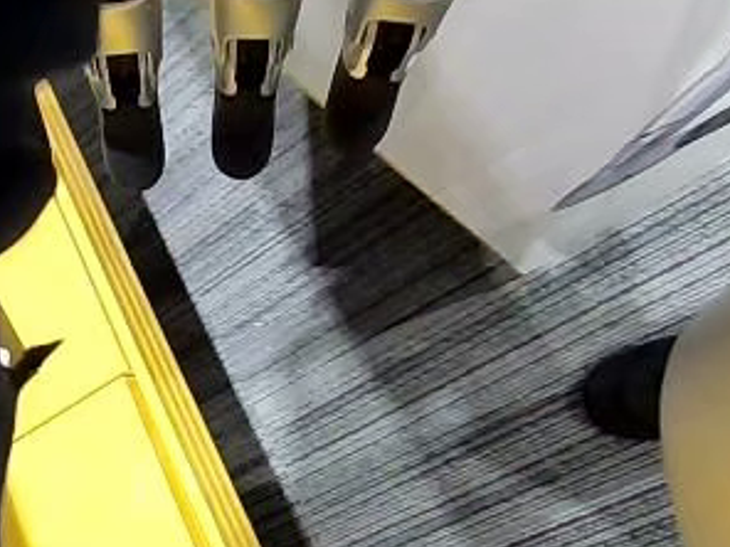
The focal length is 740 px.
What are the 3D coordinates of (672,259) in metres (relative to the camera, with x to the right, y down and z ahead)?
(0.197, -0.008, 0.556)

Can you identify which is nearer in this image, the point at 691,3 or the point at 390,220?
the point at 691,3

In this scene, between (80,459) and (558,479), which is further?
(558,479)

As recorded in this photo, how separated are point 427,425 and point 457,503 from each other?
6.1 centimetres

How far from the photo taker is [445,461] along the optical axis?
589 millimetres

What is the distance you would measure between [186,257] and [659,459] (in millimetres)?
398

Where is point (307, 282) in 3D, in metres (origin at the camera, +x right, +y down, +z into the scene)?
(-0.050, 0.008, 0.630)

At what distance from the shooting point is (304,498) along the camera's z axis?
62.1cm

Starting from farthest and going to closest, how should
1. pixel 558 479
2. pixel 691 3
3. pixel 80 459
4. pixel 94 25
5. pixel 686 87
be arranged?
pixel 558 479, pixel 80 459, pixel 686 87, pixel 691 3, pixel 94 25

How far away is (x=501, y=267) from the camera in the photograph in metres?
0.58

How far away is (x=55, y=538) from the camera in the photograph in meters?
0.46

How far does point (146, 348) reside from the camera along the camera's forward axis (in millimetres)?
473

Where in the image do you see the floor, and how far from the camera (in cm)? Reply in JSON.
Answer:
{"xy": [410, 412], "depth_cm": 59.8}

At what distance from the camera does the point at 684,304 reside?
55.2cm

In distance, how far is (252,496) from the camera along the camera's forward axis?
636mm

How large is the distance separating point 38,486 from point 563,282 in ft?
1.29

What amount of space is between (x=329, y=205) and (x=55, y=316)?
9.93 inches

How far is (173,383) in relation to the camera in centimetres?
48.2
